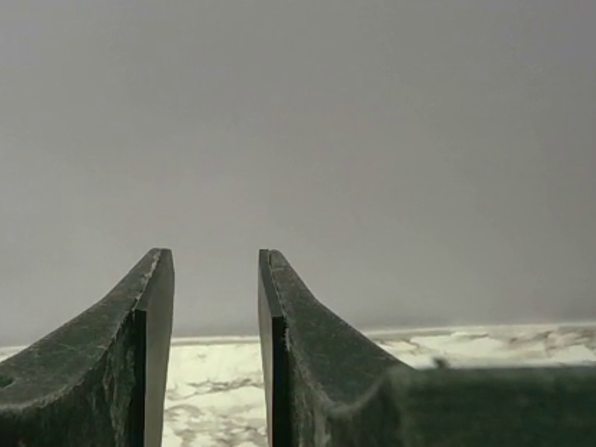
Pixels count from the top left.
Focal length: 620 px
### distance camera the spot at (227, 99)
Approx. 0.674 meters.

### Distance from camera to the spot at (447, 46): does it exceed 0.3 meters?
Yep.

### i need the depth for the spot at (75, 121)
Approx. 0.712 meters.

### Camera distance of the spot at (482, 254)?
Approx. 0.744 meters.

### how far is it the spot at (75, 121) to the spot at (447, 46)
Approx. 0.425 meters.

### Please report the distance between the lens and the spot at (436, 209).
Approx. 0.719 meters.

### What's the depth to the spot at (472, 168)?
Approx. 0.685 meters.

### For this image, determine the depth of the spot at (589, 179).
Approx. 0.676 meters.

